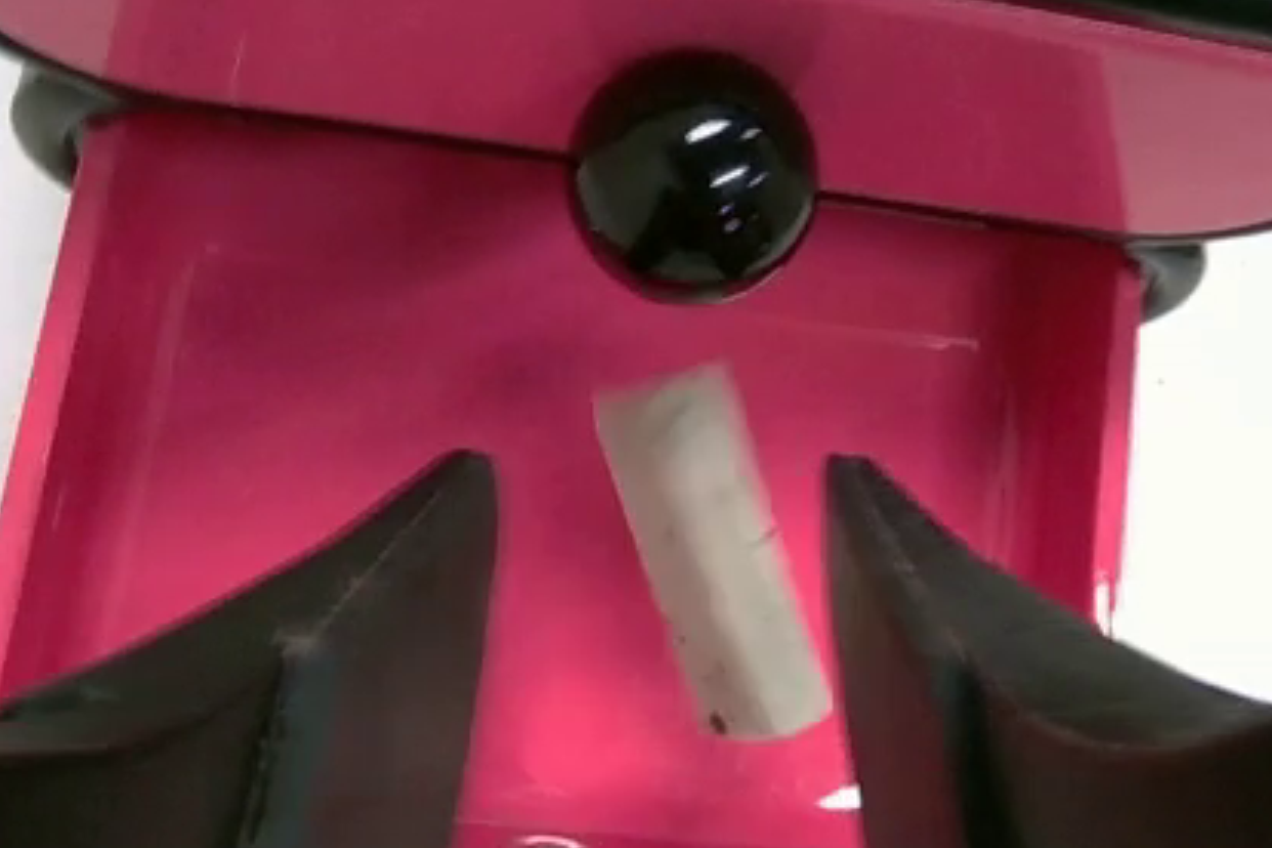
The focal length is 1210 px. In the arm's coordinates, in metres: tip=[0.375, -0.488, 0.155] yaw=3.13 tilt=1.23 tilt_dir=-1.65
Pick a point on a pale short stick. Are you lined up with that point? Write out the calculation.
Pale short stick: pixel (714, 560)
Spot straight below the gripper: (602, 557)
Offset right in the picture ≈ 0.012 m
Offset up in the picture ≈ -0.006 m
Picture right, in the arm's axes = (cos(yaw), sin(yaw)) = (cos(3.13), sin(3.13)) = (-1.000, 0.012)
Picture up, in the arm's axes = (-sin(yaw), cos(yaw)) = (-0.012, -1.000)
Move = offset right * picture right + offset up * picture up = 0.012 * (-1.000, 0.012) + (-0.006) * (-0.012, -1.000) = (-0.012, 0.006) m
New position = tip + move = (0.375, -0.488) + (-0.012, 0.006) = (0.363, -0.482) m
Distance to move = sqrt((-0.012)^2 + 0.006^2) = 0.013 m
Lined up (within 0.02 m)? 0.013 < 0.02, so yes
